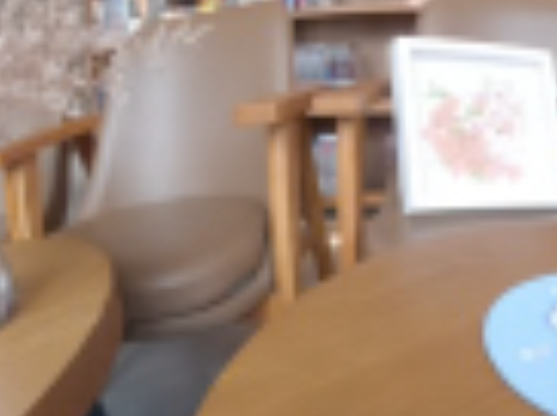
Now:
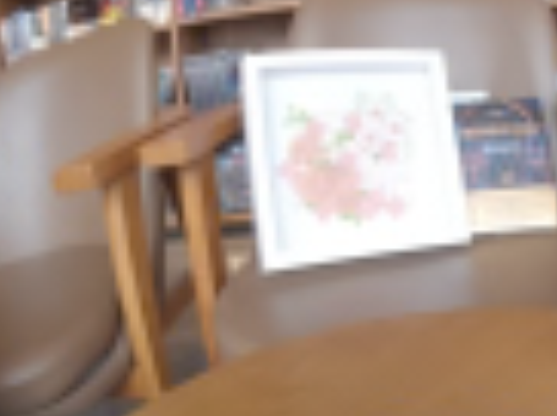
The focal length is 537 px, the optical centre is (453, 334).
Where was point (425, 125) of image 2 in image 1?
[537, 109]
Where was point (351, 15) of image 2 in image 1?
[472, 14]
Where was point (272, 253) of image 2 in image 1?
[416, 197]
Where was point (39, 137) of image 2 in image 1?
[172, 95]
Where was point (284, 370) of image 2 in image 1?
[479, 242]
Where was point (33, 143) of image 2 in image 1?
[165, 100]
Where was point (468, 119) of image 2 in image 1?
out of view
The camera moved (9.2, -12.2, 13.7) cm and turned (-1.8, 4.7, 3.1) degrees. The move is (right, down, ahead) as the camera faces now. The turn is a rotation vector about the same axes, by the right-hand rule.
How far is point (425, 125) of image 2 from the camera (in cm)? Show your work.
In image 1: (537, 109)
Lens distortion: too large to triangulate
Depth by eye ≈ 70.7 cm
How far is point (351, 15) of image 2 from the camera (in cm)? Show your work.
In image 1: (472, 14)
Lens distortion: too large to triangulate
Depth by eye ≈ 76.4 cm
